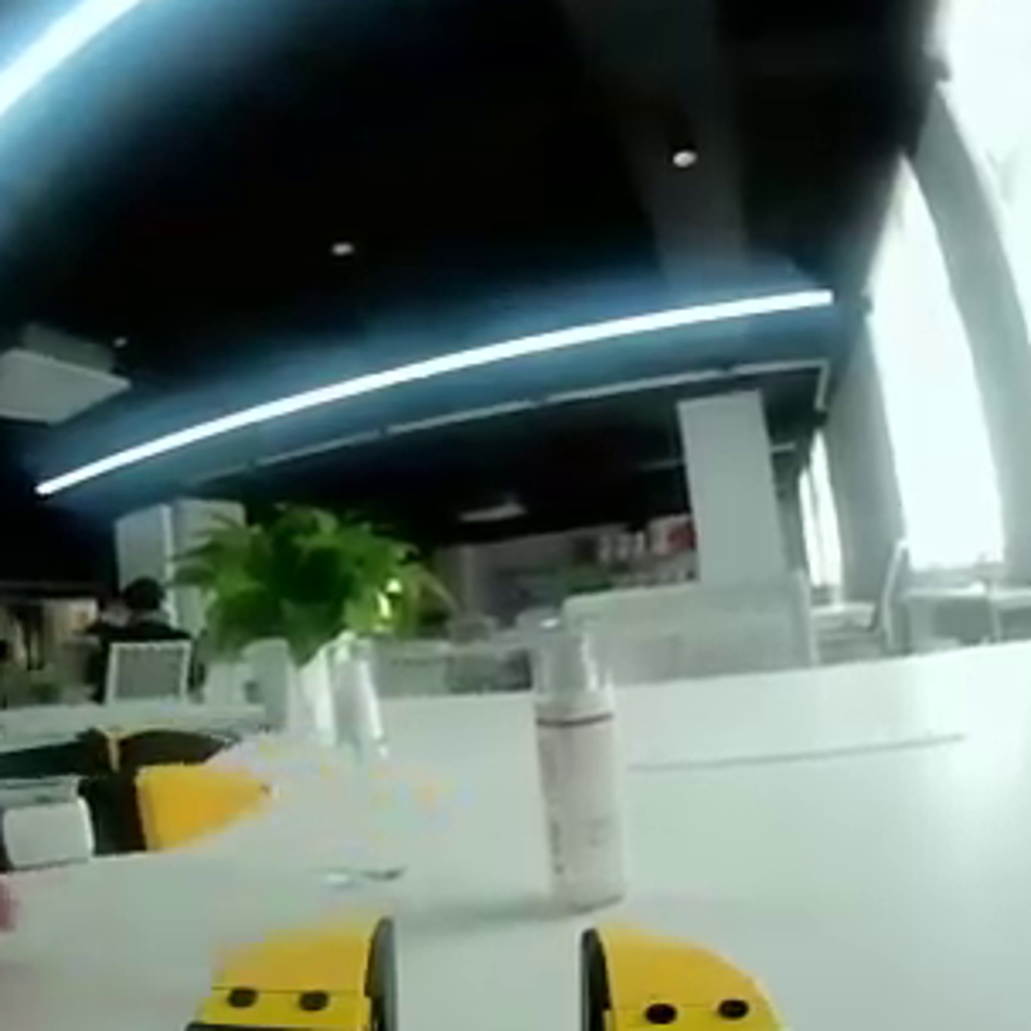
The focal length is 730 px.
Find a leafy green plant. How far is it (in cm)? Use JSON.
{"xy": [297, 576], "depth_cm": 90.9}
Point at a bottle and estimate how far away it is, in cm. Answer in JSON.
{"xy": [576, 716], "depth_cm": 29.3}
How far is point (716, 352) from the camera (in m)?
4.29
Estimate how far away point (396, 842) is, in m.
0.41
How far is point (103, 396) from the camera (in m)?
3.44
